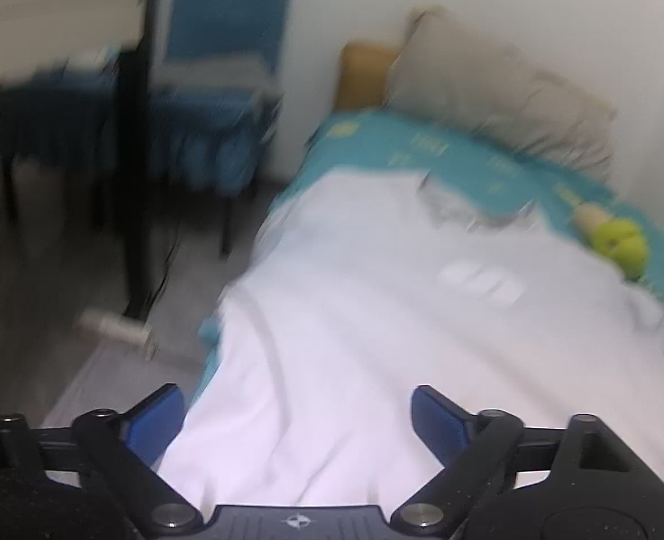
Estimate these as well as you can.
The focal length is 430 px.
Checking: how far is the dark-legged table at <135, 121> from the spot at pixel <589, 179>?
Answer: about 45.7 inches
Tell me how far into the scene the dark-legged table at <135, 121> sits, measured from the camera.
Answer: about 26.8 inches
The spot at pixel <353, 432> or the spot at pixel <203, 175>: which one is nearer the camera?
Answer: the spot at pixel <353, 432>
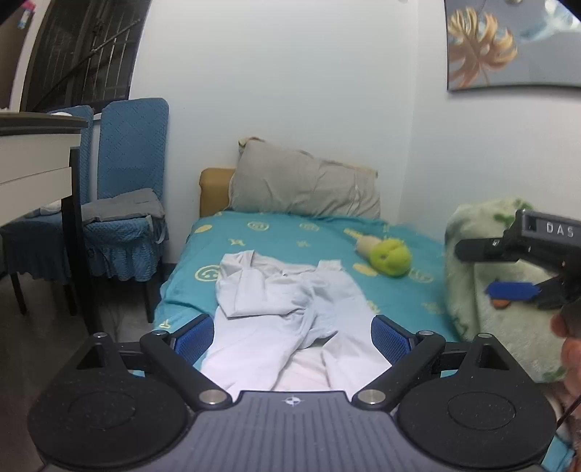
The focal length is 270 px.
Checking: how far is the spot at pixel <418, 158> from the pillow at <304, 184>?
Answer: about 29.3 inches
Tell me how far into the scene the spot at pixel <256, 298> sits, measured from the camera.
Answer: about 18.8 inches
The pillow at <304, 184> or the spot at pixel <418, 158>: which one is nearer the camera?
Answer: the pillow at <304, 184>
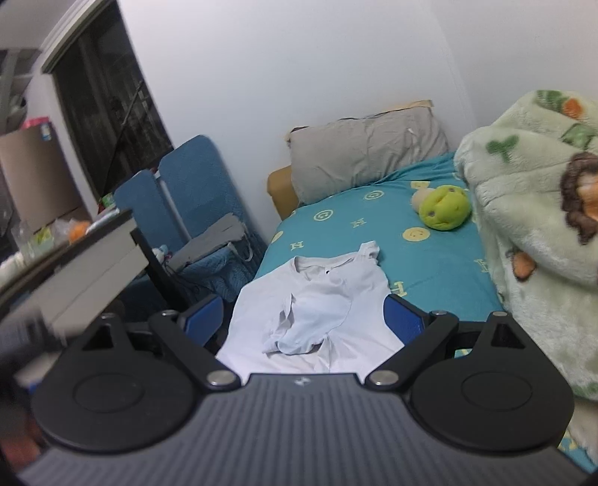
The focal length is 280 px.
Checking: how far is the teal bed sheet at <430, 262> from the cluttered desk at <93, 254>?
Answer: about 34.2 inches
Tell me how far into the scene the white T-shirt at <318, 303> sits, measured from the camera.
Answer: about 20.7 inches
The thick green printed blanket at <535, 232> or the bed stand blue chairs at <187, 194>: which one is nearer the camera?
Answer: the thick green printed blanket
